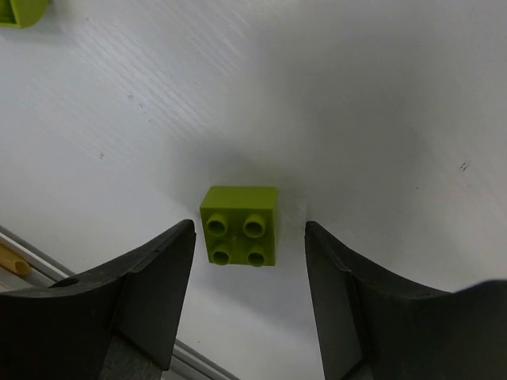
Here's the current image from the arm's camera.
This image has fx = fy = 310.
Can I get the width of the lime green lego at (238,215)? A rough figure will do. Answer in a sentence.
To grasp the lime green lego at (238,215), the gripper must open about 0.03 m.
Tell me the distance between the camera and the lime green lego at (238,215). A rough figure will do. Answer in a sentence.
The lime green lego at (238,215) lies at roughly 0.13 m from the camera.
